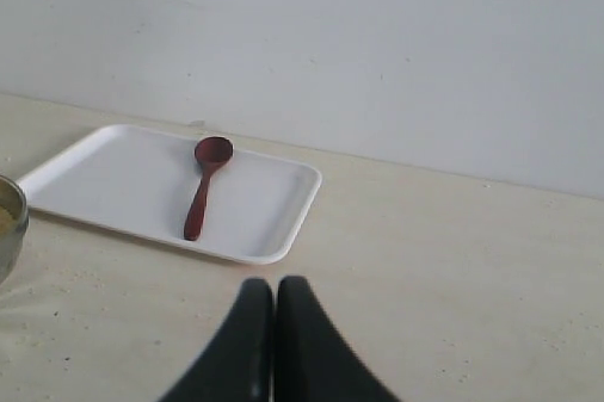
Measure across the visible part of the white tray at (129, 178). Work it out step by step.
Physical size ≈ 26.4 cm
Opposite edges: (47, 161), (303, 220)
Size in the image = √((303 - 47)² + (220 - 161)²) = 263 px
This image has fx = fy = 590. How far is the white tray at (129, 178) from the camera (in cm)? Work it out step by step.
Depth = focal length × physical size / size in the image = 590 × 26.4 / 263 = 59.2 cm
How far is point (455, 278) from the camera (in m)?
0.50
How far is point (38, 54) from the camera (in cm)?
73.5
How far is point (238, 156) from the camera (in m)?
0.66
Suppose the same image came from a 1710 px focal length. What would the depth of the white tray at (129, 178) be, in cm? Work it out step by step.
Depth = focal length × physical size / size in the image = 1710 × 26.4 / 263 = 171.7 cm
